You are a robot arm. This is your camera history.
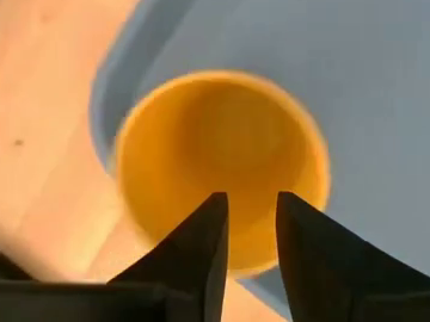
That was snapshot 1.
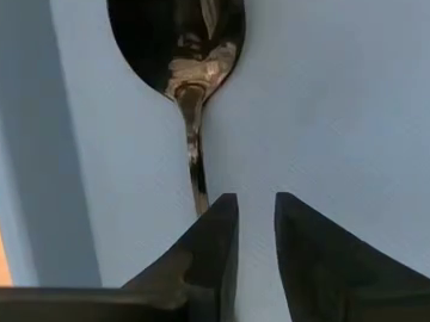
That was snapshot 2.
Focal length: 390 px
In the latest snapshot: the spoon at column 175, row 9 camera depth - 120 mm
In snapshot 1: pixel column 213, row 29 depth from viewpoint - 249 mm
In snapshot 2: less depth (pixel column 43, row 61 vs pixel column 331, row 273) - Pixel column 331, row 273
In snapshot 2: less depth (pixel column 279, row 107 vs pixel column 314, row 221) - Pixel column 314, row 221
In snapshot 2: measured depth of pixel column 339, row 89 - 128 mm
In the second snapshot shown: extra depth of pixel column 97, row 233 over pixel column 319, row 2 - 32 mm
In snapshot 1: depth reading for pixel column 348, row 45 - 238 mm
